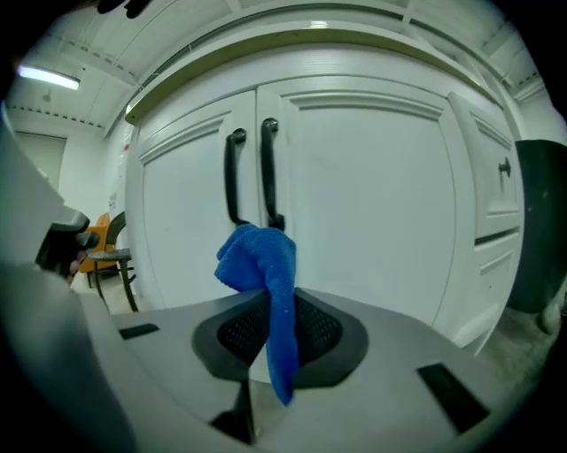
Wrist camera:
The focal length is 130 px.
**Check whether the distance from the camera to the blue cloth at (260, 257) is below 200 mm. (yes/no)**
yes

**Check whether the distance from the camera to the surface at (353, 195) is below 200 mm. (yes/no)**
yes

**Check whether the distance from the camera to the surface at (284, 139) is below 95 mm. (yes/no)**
no

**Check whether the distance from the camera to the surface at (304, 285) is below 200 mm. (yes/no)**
yes

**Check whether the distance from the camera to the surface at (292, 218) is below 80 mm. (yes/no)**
no

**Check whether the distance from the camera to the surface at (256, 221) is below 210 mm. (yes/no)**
yes

